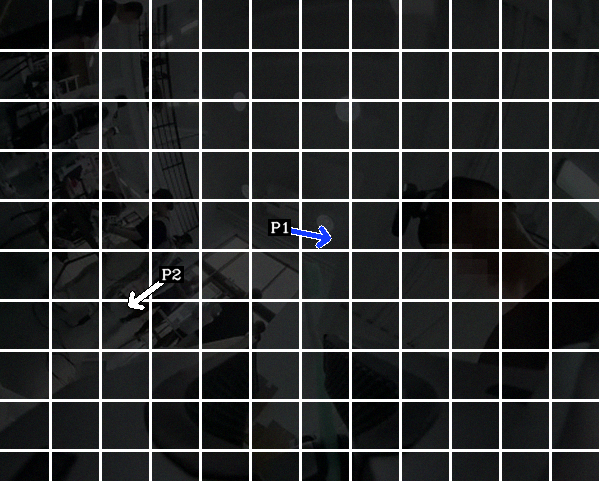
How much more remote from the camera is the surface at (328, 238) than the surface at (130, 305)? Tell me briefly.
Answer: Estimated 2.5 metres.
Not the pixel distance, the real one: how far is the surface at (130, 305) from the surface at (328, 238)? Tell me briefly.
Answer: Roughly 6.0 metres in a straight line.
